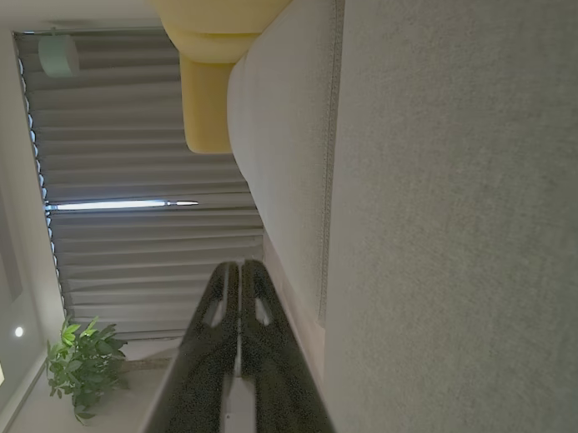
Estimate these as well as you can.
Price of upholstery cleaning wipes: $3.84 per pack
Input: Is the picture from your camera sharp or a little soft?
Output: A little soft and hazy
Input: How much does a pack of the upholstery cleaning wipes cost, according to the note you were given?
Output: $3.84
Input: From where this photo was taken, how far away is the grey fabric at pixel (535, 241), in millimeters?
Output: 156mm
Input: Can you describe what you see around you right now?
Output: The view is turned on its side, with a large grey fabric-covered surface filling much of the frame and a yellow object resting against it. Behind that are closed curtains with a bright gap between them and a leafy plant. My dark gripper fingers reach in at the edge of the view.
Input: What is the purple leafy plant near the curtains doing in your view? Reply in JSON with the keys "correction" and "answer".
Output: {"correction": "The leafy plant is green, not purple.", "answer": "It is standing in the background near the curtains."}
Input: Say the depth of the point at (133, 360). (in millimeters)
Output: 3447mm
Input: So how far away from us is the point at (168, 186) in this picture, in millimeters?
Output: 3709mm
